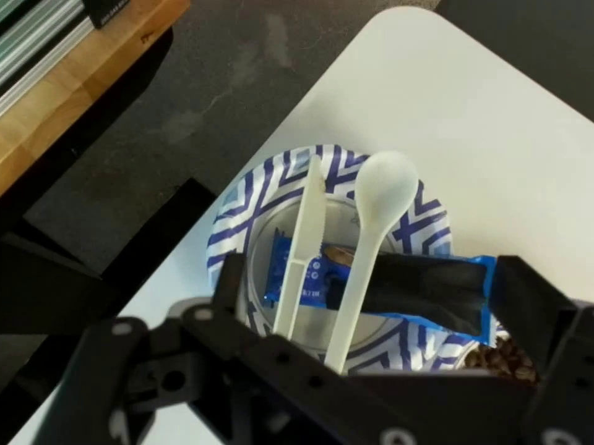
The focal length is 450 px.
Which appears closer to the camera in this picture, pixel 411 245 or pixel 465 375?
pixel 465 375

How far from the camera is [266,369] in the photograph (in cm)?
8.7

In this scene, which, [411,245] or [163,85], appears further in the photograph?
[163,85]

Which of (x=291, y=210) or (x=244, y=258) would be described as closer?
(x=244, y=258)

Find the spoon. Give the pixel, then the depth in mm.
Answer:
[377, 217], 272 mm

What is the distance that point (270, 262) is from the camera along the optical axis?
11.26 inches

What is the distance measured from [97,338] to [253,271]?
0.18 metres

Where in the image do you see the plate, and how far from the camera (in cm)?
[242, 209], 26.7 cm

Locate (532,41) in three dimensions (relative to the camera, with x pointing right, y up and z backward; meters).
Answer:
(0.282, 0.217, -0.555)

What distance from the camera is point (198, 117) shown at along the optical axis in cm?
109.6

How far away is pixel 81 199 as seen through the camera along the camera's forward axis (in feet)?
3.35

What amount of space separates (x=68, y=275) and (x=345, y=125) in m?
0.42

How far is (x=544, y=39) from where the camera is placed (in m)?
0.55

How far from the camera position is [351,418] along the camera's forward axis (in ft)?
0.24

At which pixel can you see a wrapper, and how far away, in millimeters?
(427,284), 254 millimeters

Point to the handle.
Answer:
(348, 309)

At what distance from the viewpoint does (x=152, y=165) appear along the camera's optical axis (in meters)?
1.06

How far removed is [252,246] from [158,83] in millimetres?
948

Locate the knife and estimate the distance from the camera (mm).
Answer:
[308,235], 259 mm

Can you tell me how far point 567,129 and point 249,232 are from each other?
0.827ft

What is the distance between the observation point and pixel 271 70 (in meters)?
1.15

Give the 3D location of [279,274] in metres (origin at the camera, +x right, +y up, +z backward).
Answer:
(-0.011, -0.031, -0.273)
